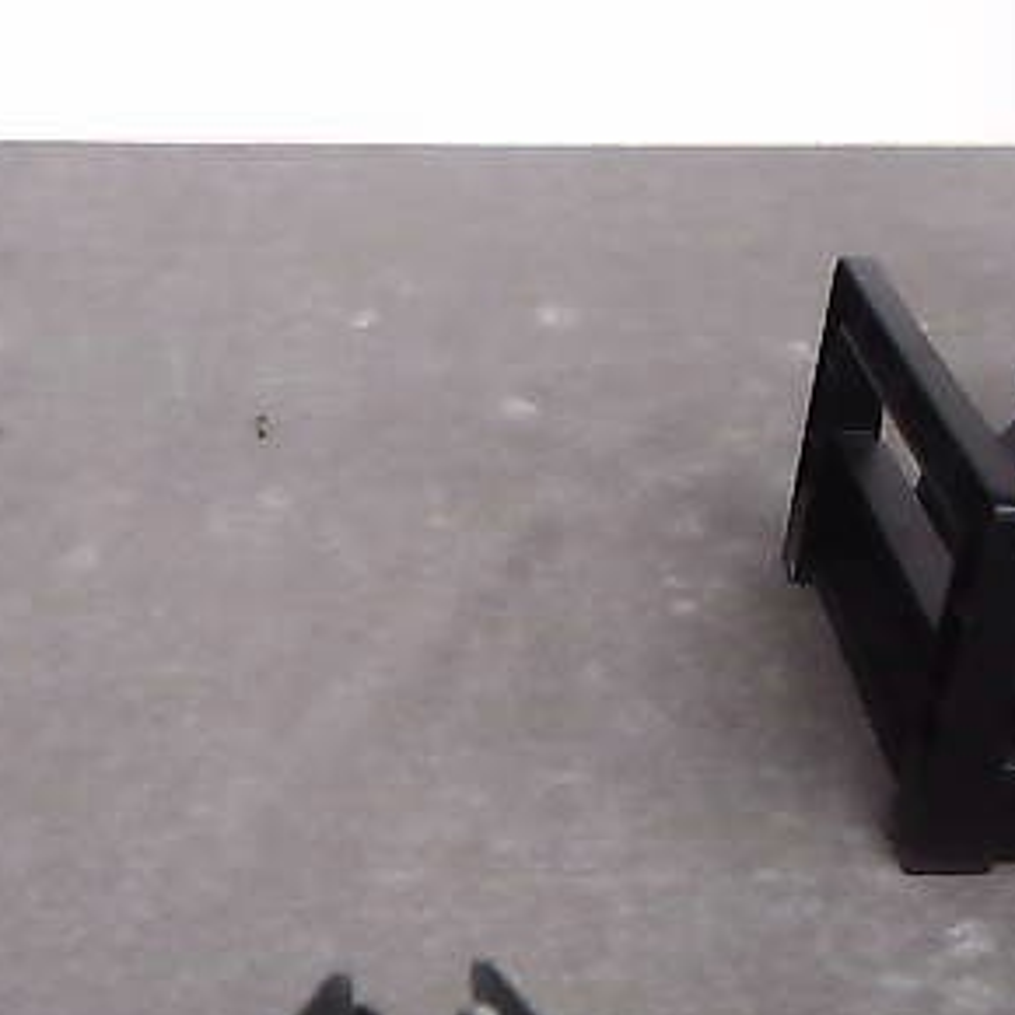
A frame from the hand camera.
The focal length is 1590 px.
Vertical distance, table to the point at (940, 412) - 7.8 cm
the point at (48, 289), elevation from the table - 0.0 cm
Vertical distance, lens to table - 20.5 cm
